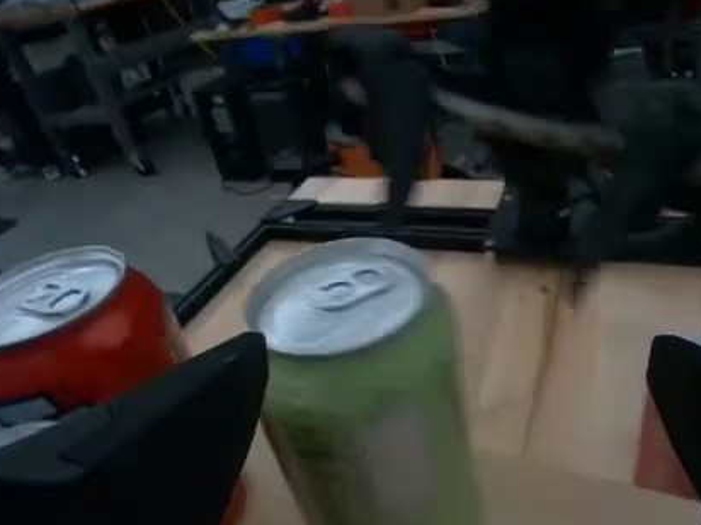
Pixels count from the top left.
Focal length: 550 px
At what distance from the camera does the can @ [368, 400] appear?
Approximately 0.14 meters.
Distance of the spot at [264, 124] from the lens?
2.91 meters from the camera.
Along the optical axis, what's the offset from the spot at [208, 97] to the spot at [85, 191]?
Looks like 0.45 meters.
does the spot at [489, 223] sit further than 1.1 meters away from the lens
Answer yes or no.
no
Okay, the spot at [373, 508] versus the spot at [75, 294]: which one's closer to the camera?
The nearer one is the spot at [373, 508].
